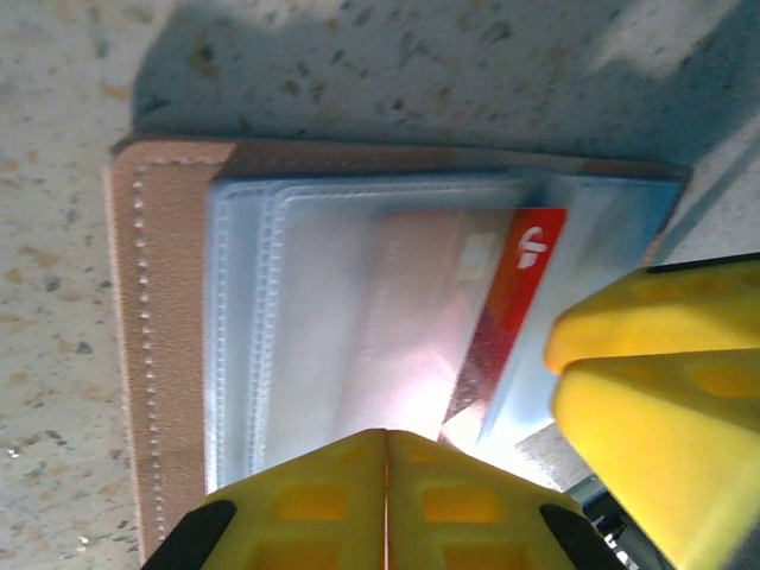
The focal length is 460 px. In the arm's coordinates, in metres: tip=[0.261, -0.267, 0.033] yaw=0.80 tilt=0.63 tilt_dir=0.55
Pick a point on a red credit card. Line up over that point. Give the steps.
Red credit card: at (523, 273)
Where the gripper would land: (349, 408)
Offset right in the image ≈ 0.050 m
Offset up in the image ≈ 0.018 m
Image right, in the arm's axes = (cos(yaw), sin(yaw)) = (cos(0.80), sin(0.80)) = (0.697, 0.717)
Image up, in the arm's axes = (-sin(yaw), cos(yaw)) = (-0.717, 0.697)
Move = offset right * image right + offset up * image up = 0.050 * (0.697, 0.717) + 0.018 * (-0.717, 0.697) = (0.022, 0.048) m
Target = tip + move = (0.261, -0.267) + (0.022, 0.048) = (0.283, -0.219) m
Length of the move = sqrt(0.022^2 + 0.048^2) = 0.053 m
Lined up already (within 0.02 m)? 0.053 >= 0.02, so no
